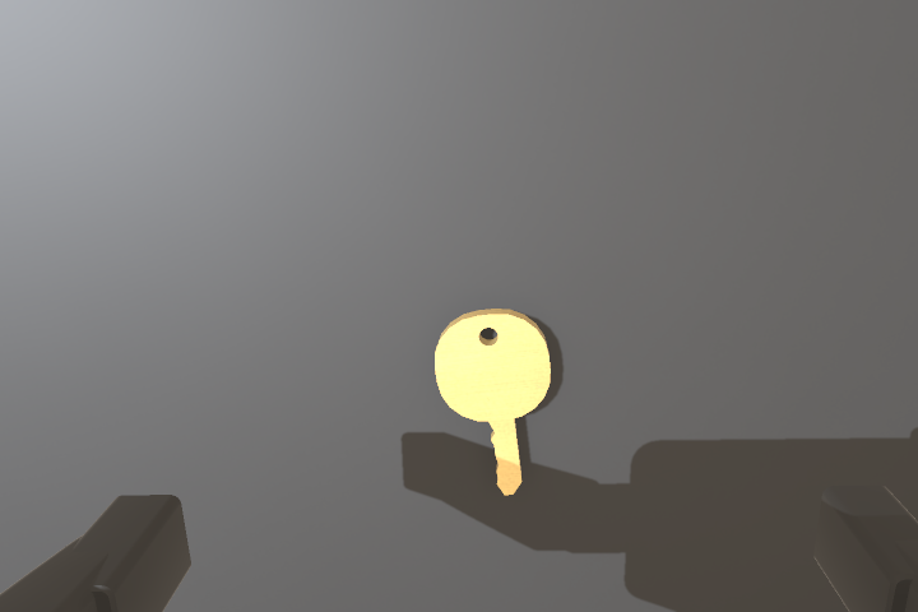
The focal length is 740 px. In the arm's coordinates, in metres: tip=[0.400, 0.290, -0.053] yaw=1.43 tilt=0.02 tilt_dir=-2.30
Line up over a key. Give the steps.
Key: pixel (495, 378)
Where the gripper would land: (504, 410)
Error right in the image ≈ -0.002 m
Error up in the image ≈ 0.007 m
Image right, in the arm's axes = (cos(yaw), sin(yaw)) = (cos(1.43), sin(1.43)) = (0.140, 0.990)
Image up, in the arm's axes = (-sin(yaw), cos(yaw)) = (-0.990, 0.140)
Move = error right × image right + error up × image up = -0.002 × (0.140, 0.990) + 0.007 × (-0.990, 0.140) = (-0.007, -0.001) m
Goal = tip + move = (0.400, 0.290) + (-0.007, -0.001) = (0.393, 0.289) m
Length of the move = √((-0.007)² + (-0.001)²) = 0.007 m
Lined up already (within 0.02 m)? 0.007 < 0.02, so yes
